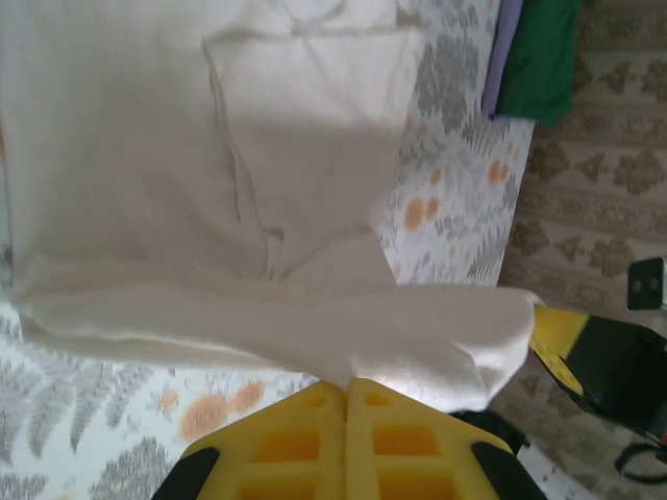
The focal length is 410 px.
**Question:** closer one? point x=437, y=427 / point x=249, y=164
1. point x=437, y=427
2. point x=249, y=164
**Answer:** 1

**Question:** Guess how far point x=476, y=204 is from the lens.
1. 29.3 centimeters
2. 231.4 centimeters
3. 58.4 centimeters
4. 116.2 centimeters
**Answer:** 3

**Question:** i need the depth for point x=314, y=272
1. 15.1 centimeters
2. 32.4 centimeters
3. 69.5 centimeters
**Answer:** 2

**Question:** Relative to the camera, is point x=551, y=232 nearer than point x=608, y=369?
1. No
2. Yes
**Answer:** 1

